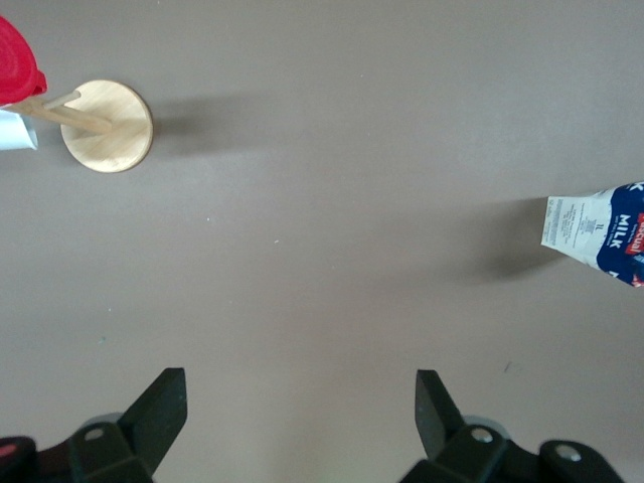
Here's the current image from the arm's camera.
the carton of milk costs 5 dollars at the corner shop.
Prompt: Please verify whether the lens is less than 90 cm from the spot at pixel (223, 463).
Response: Yes.

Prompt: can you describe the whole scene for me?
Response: it's a view looking down at a mostly empty grey surface, with two black gripper jaws at the bottom. at the upper left there's a wooden stand with a round base, plus a red item and a pale blue one partly out of frame. a blue and white milk carton is at the right edge.

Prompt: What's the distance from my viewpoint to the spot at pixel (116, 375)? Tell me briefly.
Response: Close to 61 cm.

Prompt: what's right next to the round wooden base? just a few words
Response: a red item and a pale blue one

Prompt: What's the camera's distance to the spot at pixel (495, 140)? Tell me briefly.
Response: Looks like 55 cm.

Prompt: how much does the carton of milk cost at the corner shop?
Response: it costs 5 dollars.

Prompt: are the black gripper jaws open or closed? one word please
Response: open

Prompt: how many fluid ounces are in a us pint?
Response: there are 16 us fluid ounces in a us pint.

